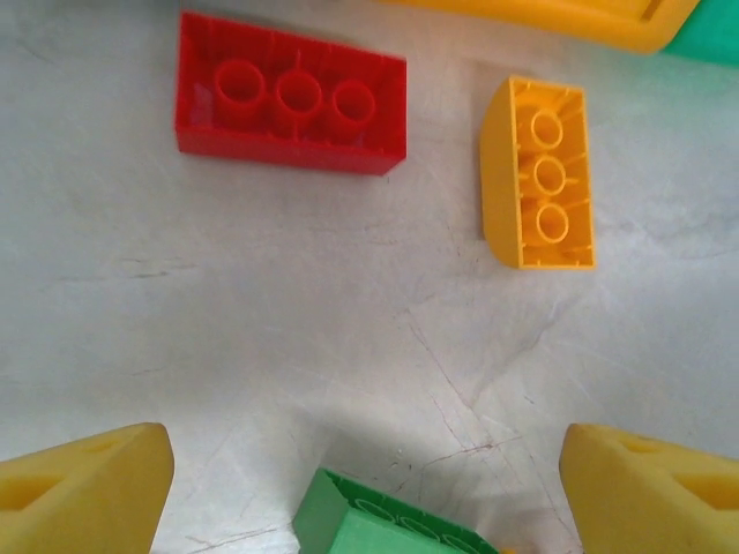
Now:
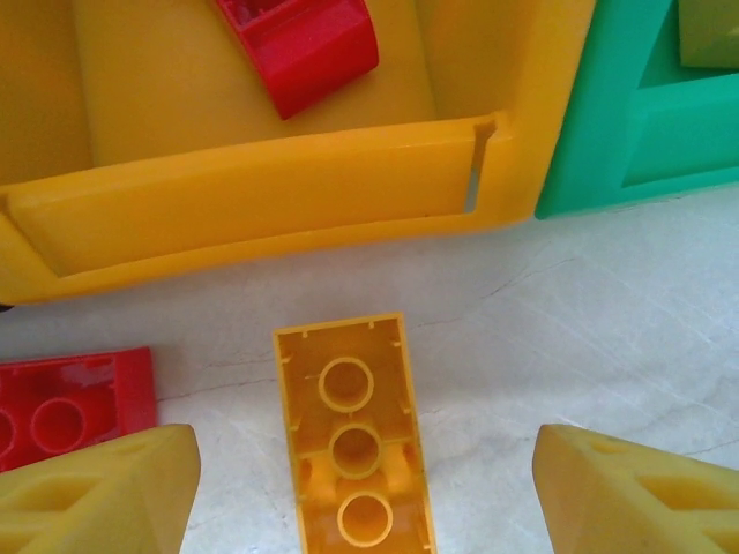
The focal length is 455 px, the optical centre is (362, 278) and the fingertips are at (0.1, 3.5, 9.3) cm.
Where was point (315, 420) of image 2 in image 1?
[526, 147]
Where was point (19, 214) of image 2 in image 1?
out of view
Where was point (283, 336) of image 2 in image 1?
[516, 82]
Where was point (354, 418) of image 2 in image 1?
[548, 153]
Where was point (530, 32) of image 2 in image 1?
out of view
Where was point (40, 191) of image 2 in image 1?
out of view
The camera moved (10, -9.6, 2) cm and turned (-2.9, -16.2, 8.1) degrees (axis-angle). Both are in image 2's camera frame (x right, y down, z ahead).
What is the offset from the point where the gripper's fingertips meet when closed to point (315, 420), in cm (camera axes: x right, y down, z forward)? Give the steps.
Same point in image 1: (526, 147)
Lens distortion: small
With the camera's turn undone = (526, 147) rotated by (2.9, 16.2, -8.1) degrees = (670, 63)
Parallax in y = 63 - 420 = -357 px
Pixels from centre = 63 - 278 = -215 px
Depth = (focal length · move down - pixels from centre · move ahead) / parallax = (455 · (-9.6) - (-215) · 2) / (-357) = (-4368 - (-430)) / (-357) = -3938 / (-357) = 11.0 cm
Right of the camera = (x - centre x) · depth / focal length = (315 - 362) · 11.0 / 455 = -1.1 cm
Down from the camera = (y - centre y) · depth / focal length = (420 - 278) · 11.0 / 455 = 3.4 cm
Offset = (right, down, depth) - fingertips = (-1.1, 3.4, 11.0) - (0.1, 3.5, 9.3) = (-1.2, -0.1, 1.7) cm
Between the fingers? no
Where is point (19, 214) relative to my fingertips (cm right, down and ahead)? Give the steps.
Same point in image 1: out of view, so can't triangulate
Depth ≈ 8.4 cm
Right of the camera = (x - centre x) · depth / focal length = (19 - 362) · 8.4 / 455 = -6.3 cm
Down from the camera = (y - centre y) · depth / focal length = (214 - 278) · 8.4 / 455 = -1.2 cm
Offset = (right, down, depth) - fingertips = (-6.3, -1.2, 8.4) - (0.1, 3.5, 9.3) = (-6.4, -4.7, -0.9) cm
Between the fingers? no
